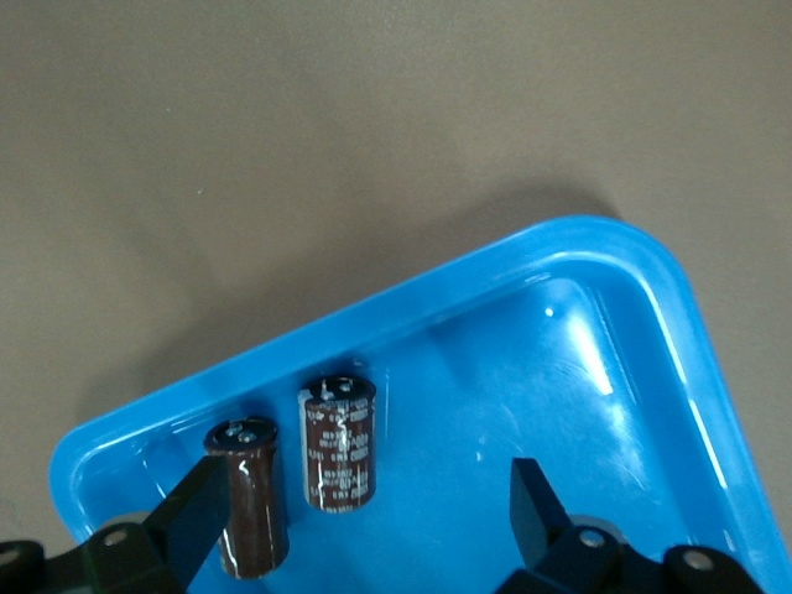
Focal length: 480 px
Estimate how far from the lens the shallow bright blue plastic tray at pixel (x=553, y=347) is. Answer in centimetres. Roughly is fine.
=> 18 cm.
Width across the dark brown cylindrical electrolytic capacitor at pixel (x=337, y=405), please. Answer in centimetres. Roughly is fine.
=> 3 cm.
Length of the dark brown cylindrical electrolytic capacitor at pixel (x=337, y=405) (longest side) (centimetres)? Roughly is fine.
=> 5 cm.
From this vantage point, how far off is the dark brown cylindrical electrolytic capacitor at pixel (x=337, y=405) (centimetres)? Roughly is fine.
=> 17 cm.
